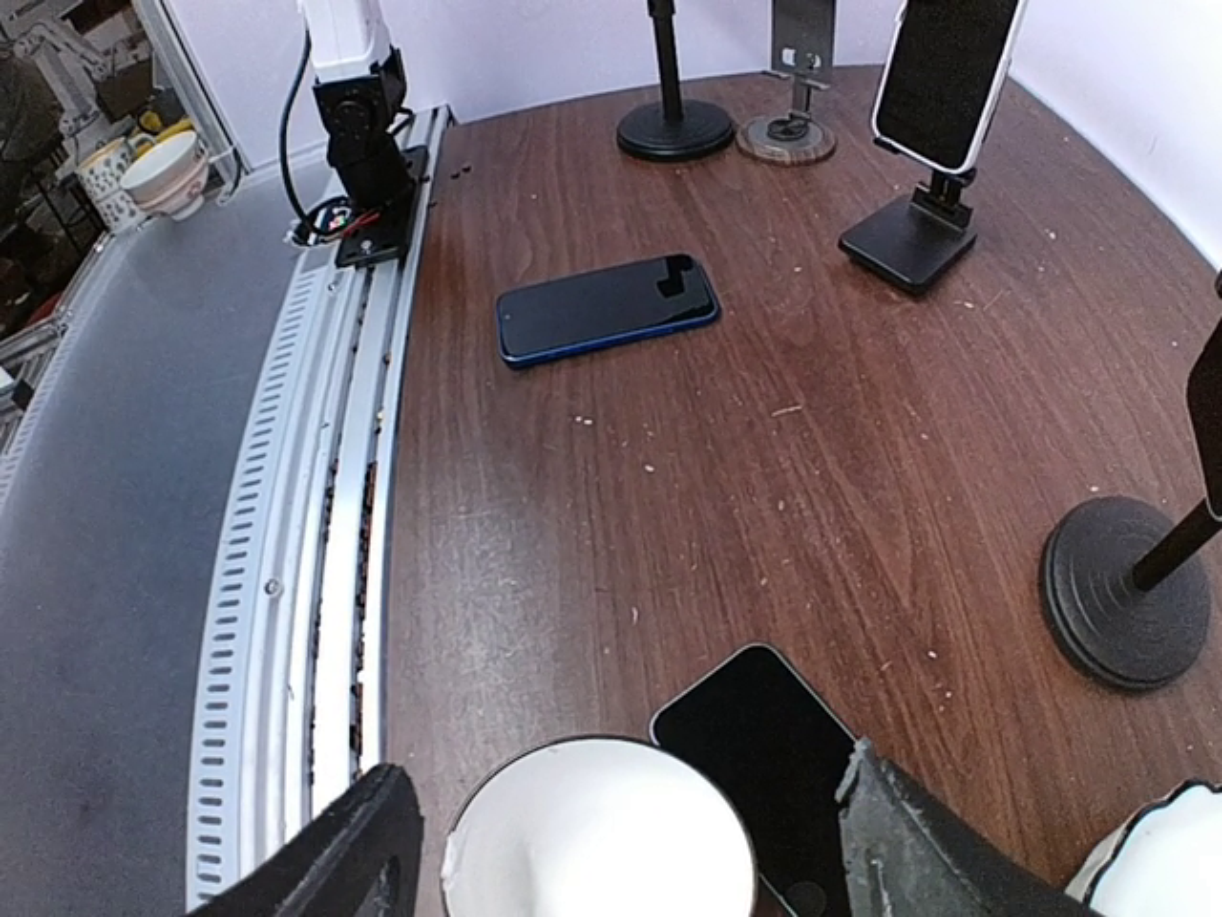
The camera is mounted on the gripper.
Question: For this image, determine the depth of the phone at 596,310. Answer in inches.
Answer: Somewhere near 17 inches.

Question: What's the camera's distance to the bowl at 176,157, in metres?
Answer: 0.60 metres, roughly.

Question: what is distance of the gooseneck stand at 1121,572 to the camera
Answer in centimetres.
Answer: Estimated at 26 centimetres.

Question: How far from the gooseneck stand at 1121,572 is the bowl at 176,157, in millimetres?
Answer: Straight line: 959 millimetres.

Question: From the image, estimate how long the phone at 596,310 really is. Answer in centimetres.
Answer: Approximately 15 centimetres.

